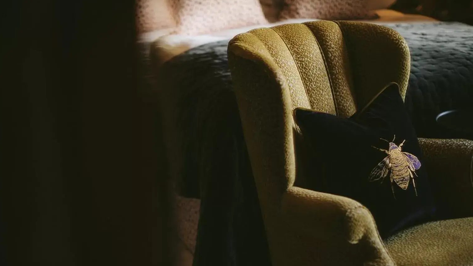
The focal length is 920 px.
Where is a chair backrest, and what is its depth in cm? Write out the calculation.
Position in the image: (306, 84)
Opposite edges: (247, 141), (377, 24)
Apparent size = √((377 − 247)² + (141 − 24)²) = 175 px
True size ≈ 57.8 cm
Depth = focal length × true size / apparent size = 920 × 57.8 / 175 = 303.9 cm
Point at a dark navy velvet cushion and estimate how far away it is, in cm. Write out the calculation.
Position in the image: (367, 163)
Opposite edges: (297, 108), (434, 213)
Apparent size = √((434 − 297)² + (213 − 108)²) = 173 px
True size ≈ 53.6 cm
Depth = focal length × true size / apparent size = 920 × 53.6 / 173 = 285.0 cm
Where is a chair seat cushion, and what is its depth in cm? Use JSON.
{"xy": [447, 254], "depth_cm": 267.1}
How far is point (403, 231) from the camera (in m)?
2.90
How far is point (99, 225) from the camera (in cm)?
144.0
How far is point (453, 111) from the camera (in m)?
3.35
